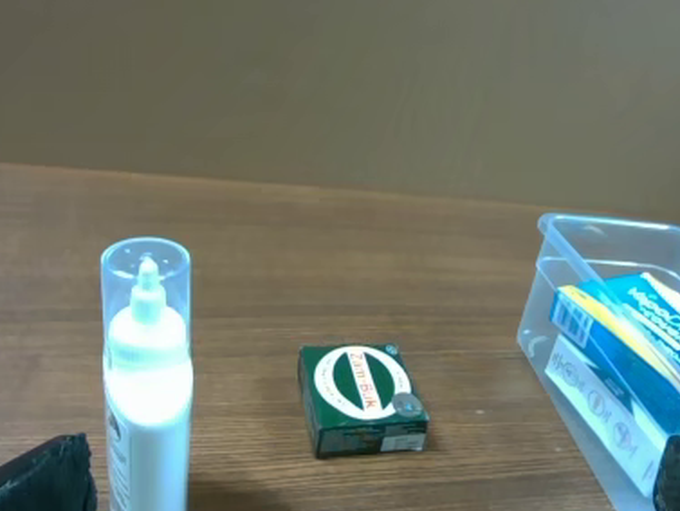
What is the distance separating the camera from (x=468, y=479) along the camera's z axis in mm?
310

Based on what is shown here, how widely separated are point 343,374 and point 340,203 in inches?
11.30

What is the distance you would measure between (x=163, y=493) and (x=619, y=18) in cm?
58.3

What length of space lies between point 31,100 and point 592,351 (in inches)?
20.28

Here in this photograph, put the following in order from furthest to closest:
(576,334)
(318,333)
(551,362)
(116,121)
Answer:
1. (116,121)
2. (318,333)
3. (551,362)
4. (576,334)

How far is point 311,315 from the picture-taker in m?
0.424

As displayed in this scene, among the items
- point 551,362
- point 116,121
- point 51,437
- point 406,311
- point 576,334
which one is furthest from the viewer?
point 116,121

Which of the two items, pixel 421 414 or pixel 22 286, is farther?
pixel 22 286

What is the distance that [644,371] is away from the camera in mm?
295

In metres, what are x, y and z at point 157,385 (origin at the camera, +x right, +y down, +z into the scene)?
(-0.062, 0.045, 0.207)

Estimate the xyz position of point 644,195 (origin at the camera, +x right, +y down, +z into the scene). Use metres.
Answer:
(0.367, -0.072, 0.677)

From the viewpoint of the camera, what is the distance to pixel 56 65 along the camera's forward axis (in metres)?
0.534

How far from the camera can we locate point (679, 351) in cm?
31.4

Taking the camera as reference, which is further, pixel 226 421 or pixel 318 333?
pixel 318 333

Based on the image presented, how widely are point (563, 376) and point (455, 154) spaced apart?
32.0 centimetres

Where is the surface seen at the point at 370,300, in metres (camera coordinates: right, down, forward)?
(0.024, 0.035, 0.449)

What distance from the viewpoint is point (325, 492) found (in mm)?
294

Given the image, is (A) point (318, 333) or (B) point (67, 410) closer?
(B) point (67, 410)

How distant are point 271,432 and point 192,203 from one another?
289mm

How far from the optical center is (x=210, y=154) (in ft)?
1.943

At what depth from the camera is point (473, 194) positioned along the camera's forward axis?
2.129 ft

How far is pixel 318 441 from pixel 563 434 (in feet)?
0.501

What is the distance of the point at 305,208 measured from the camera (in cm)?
57.4
